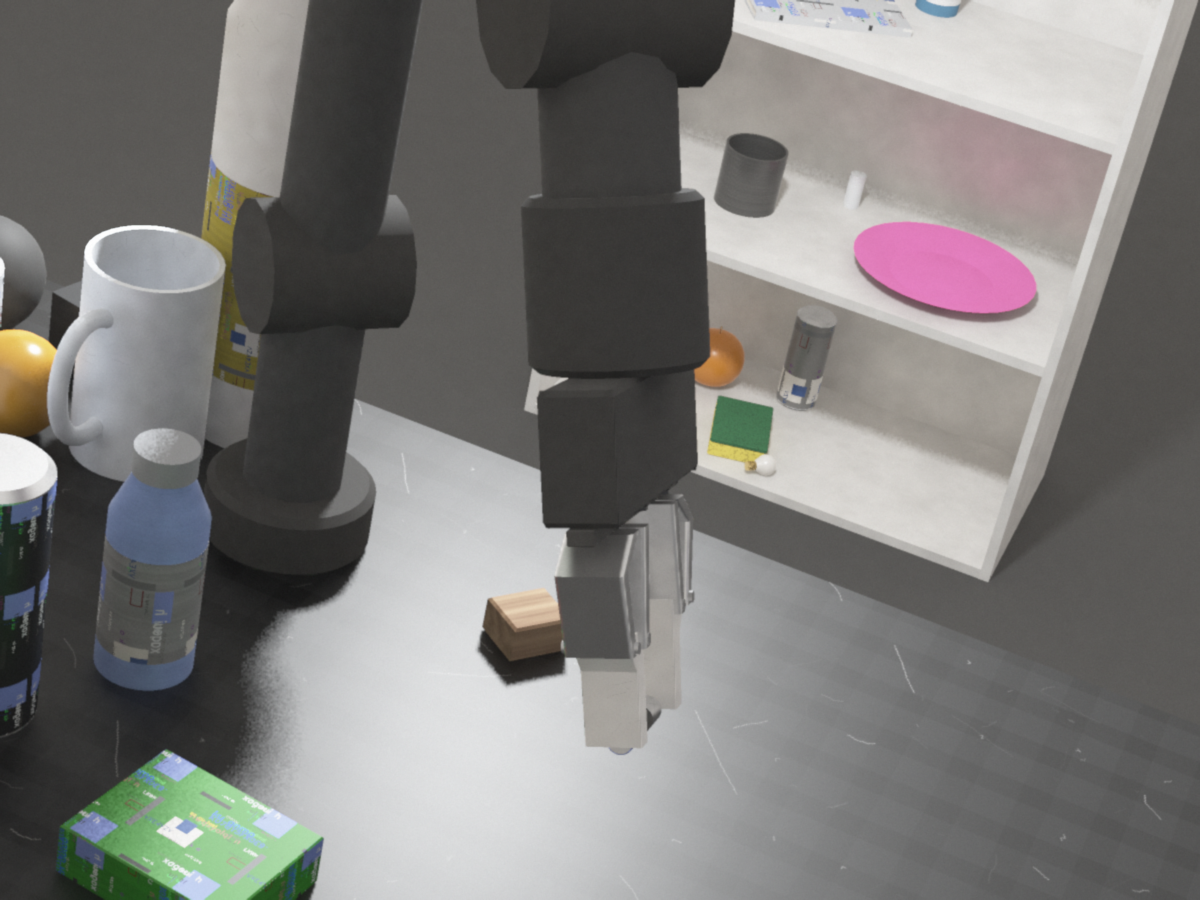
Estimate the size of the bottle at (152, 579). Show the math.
Actual span ≈ 12.6 cm
Endpoints: (140, 689), (169, 429)
Apparent span = √((169 - 140)² + (689 - 429)²) = 262 px
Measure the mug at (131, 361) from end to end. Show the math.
Actual span ≈ 13.3 cm
Endpoints: (118, 479), (148, 226)
Apparent span = √((148 - 118)² + (479 - 226)²) = 255 px
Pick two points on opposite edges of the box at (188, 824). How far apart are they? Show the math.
Actual span ≈ 9.8 cm
Endpoints: (63, 824), (299, 824)
Apparent span = 299 - 63 = 236 px
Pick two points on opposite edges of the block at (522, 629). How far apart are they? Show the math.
Actual span ≈ 3.3 cm
Endpoints: (516, 593), (527, 657)
Apparent span = √((527 - 516)² + (657 - 593)²) = 65 px
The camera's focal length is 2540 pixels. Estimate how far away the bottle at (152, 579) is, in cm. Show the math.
Distance = focal length × actual span / apparent span = 2540 × 12.6 / 262 = 122.2 cm
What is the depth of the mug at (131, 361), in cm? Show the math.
Distance = focal length × actual span / apparent span = 2540 × 13.3 / 255 = 132.5 cm
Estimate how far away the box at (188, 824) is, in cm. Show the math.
Distance = focal length × actual span / apparent span = 2540 × 9.8 / 236 = 105.5 cm
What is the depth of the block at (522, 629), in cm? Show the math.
Distance = focal length × actual span / apparent span = 2540 × 3.3 / 65 = 129.0 cm
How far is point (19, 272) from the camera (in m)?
1.391
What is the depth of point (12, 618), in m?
1.095
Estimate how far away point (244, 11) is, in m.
1.262
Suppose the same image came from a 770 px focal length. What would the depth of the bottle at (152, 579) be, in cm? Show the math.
Distance = focal length × actual span / apparent span = 770 × 12.6 / 262 = 37.0 cm
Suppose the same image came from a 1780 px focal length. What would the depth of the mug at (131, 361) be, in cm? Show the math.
Distance = focal length × actual span / apparent span = 1780 × 13.3 / 255 = 92.8 cm
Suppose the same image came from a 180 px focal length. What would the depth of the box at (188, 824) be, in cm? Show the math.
Distance = focal length × actual span / apparent span = 180 × 9.8 / 236 = 7.5 cm
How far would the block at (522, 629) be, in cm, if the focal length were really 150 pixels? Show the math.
Distance = focal length × actual span / apparent span = 150 × 3.3 / 65 = 7.6 cm
